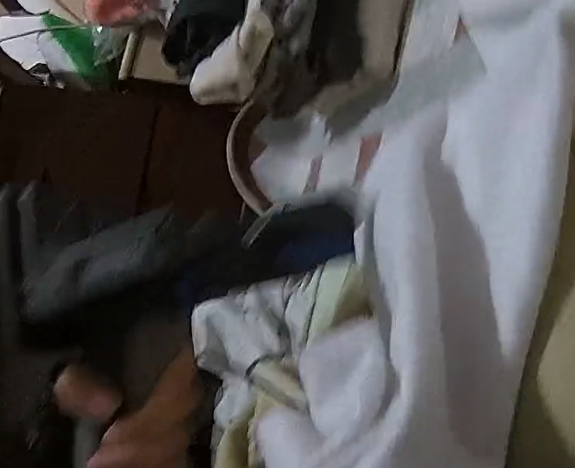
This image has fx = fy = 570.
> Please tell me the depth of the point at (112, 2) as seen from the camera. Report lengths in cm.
111.8 centimetres.
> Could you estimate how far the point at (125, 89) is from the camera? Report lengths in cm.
124.1 centimetres.
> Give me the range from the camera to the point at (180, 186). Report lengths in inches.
41.0 inches.
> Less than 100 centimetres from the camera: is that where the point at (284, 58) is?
Yes.
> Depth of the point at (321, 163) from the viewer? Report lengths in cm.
86.7 centimetres.
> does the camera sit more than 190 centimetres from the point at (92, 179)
No.
